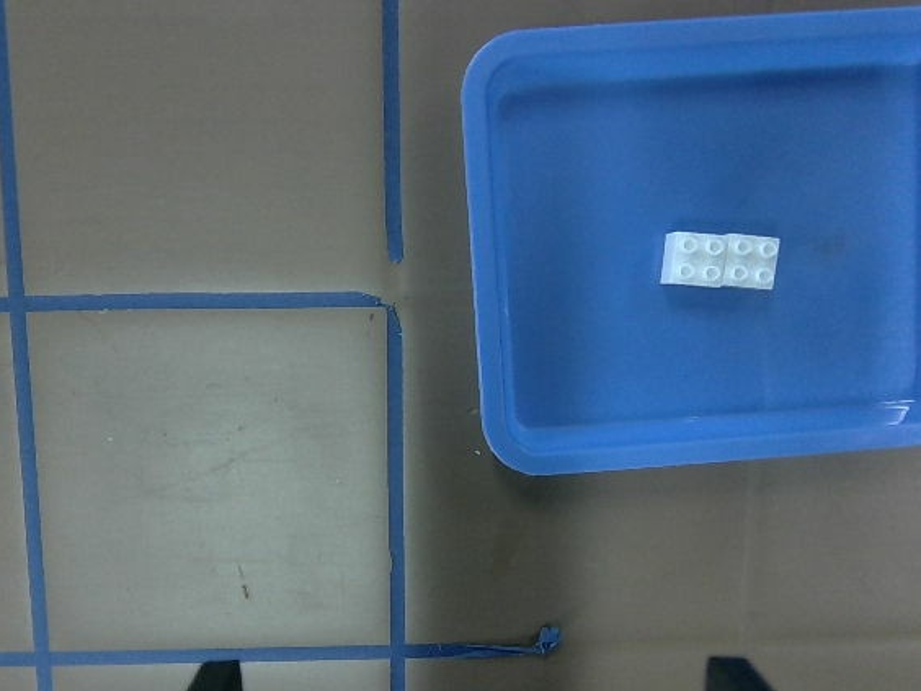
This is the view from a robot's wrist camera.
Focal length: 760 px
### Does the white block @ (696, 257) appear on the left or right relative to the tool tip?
right

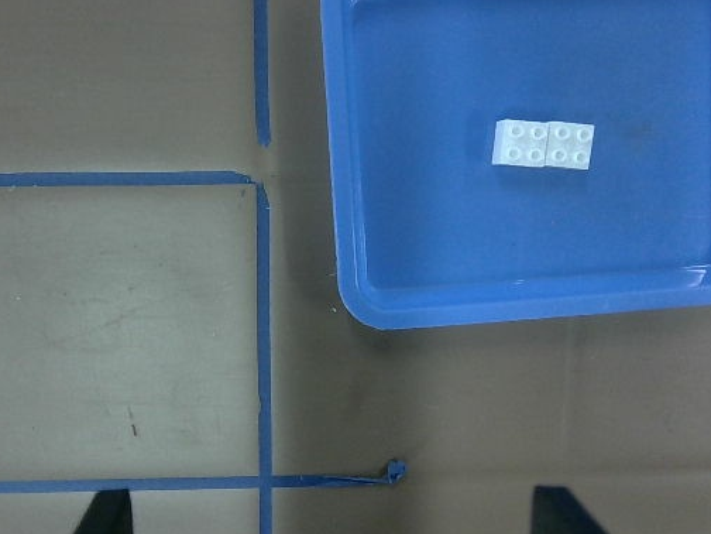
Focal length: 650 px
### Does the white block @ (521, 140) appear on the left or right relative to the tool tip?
right

